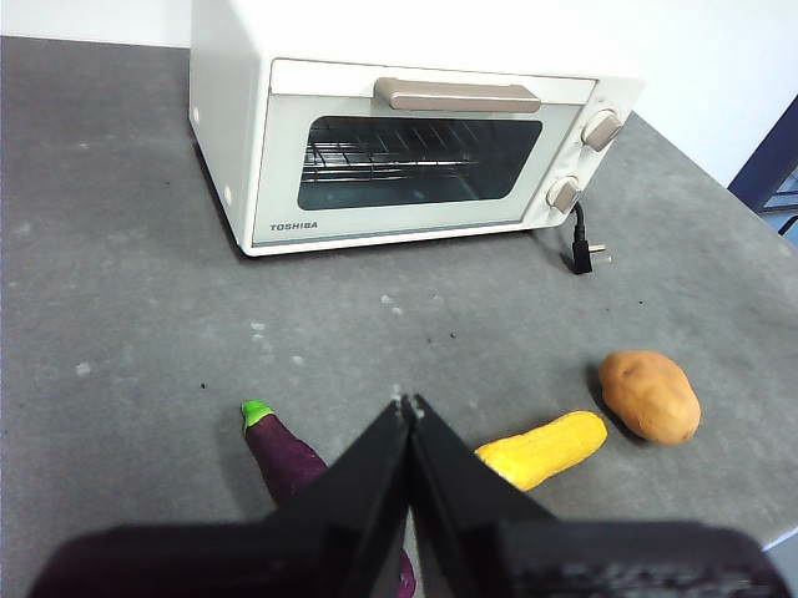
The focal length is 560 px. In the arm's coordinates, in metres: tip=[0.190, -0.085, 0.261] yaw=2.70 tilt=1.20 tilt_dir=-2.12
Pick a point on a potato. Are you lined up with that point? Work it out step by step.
Potato: pixel (646, 389)
Where the gripper would land, going straight down: below the image
Offset right in the image ≈ 0.256 m
Offset up in the image ≈ 0.218 m
Image right, in the arm's axes = (cos(yaw), sin(yaw)) = (cos(2.70), sin(2.70)) = (-0.904, 0.427)
Image up, in the arm's axes = (-sin(yaw), cos(yaw)) = (-0.427, -0.904)
Move = offset right × image right + offset up × image up = 0.256 × (-0.904, 0.427) + 0.218 × (-0.427, -0.904) = (-0.325, -0.088) m
Goal = tip + move = (0.190, -0.085) + (-0.325, -0.088) = (-0.135, -0.173) m
Distance to move = √((-0.325)² + (-0.088)²) = 0.337 m
Lined up (within 0.02 m)? 0.337 ≥ 0.02, so no
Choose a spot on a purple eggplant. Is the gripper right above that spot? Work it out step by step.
Purple eggplant: pixel (289, 464)
Where the gripper would land, going straight down: below the image
Offset right in the image ≈ -0.017 m
Offset up in the image ≈ 0.122 m
Image right, in the arm's axes = (cos(yaw), sin(yaw)) = (cos(2.70), sin(2.70)) = (-0.904, 0.427)
Image up, in the arm's axes = (-sin(yaw), cos(yaw)) = (-0.427, -0.904)
Move = offset right × image right + offset up × image up = -0.017 × (-0.904, 0.427) + 0.122 × (-0.427, -0.904) = (-0.037, -0.118) m
Goal = tip + move = (0.190, -0.085) + (-0.037, -0.118) = (0.153, -0.203) m
Distance to move = √((-0.037)² + (-0.118)²) = 0.124 m
Lined up (within 0.02 m)? 0.124 ≥ 0.02, so no
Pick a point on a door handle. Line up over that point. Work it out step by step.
Door handle: pixel (403, 94)
Where the gripper would land, going straight down: below the image
Offset right in the image ≈ 0.013 m
Offset up in the image ≈ 0.314 m
Image right, in the arm's axes = (cos(yaw), sin(yaw)) = (cos(2.70), sin(2.70)) = (-0.904, 0.427)
Image up, in the arm's axes = (-sin(yaw), cos(yaw)) = (-0.427, -0.904)
Move = offset right × image right + offset up × image up = 0.013 × (-0.904, 0.427) + 0.314 × (-0.427, -0.904) = (-0.146, -0.278) m
Goal = tip + move = (0.190, -0.085) + (-0.146, -0.278) = (0.044, -0.363) m
Distance to move = √((-0.146)² + (-0.278)²) = 0.314 m
Lined up before the move (within 0.02 m)? 0.314 ≥ 0.02, so no
